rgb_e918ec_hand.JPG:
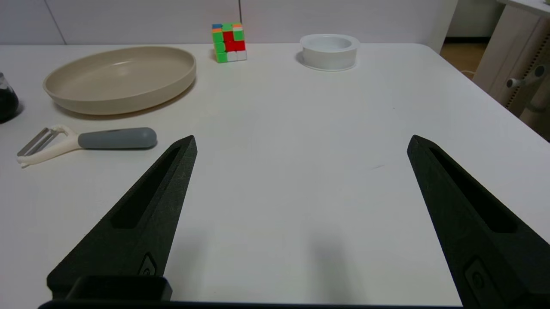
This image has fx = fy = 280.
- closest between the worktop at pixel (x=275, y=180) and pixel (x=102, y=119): worktop at pixel (x=275, y=180)
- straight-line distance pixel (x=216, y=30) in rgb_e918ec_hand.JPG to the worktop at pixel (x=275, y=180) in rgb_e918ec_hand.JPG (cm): 34.5
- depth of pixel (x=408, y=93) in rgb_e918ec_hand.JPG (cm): 41.5
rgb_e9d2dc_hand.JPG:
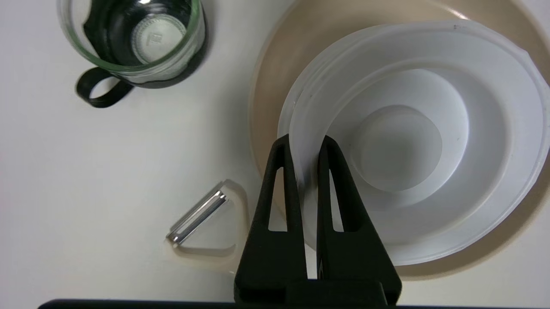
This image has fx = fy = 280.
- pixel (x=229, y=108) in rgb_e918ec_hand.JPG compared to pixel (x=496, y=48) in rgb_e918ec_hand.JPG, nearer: pixel (x=229, y=108) in rgb_e918ec_hand.JPG
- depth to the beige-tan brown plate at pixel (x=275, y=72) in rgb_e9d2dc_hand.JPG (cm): 21.0
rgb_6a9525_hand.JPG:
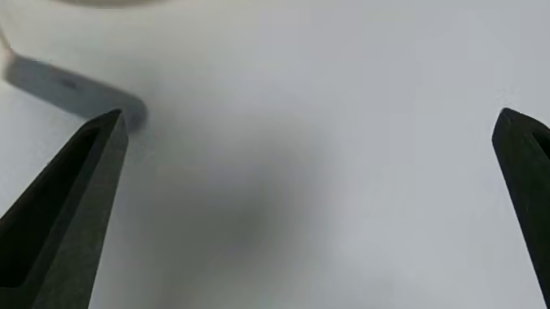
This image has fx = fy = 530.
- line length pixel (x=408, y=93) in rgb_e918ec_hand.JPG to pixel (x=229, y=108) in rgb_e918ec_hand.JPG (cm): 26.5
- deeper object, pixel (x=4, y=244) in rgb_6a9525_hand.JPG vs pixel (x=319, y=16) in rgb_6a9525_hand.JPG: pixel (x=319, y=16) in rgb_6a9525_hand.JPG
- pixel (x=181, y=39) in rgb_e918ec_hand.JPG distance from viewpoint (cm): 60.8
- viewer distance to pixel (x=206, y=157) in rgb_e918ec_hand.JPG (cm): 30.3
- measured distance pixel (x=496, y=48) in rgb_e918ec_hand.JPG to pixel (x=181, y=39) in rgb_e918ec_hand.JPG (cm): 143.0
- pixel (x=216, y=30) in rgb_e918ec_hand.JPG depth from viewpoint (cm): 49.1
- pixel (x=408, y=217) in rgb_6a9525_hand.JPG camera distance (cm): 32.0
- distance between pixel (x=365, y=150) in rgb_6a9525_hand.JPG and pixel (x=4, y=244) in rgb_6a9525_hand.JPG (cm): 26.4
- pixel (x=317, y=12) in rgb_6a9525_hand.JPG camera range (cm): 35.8
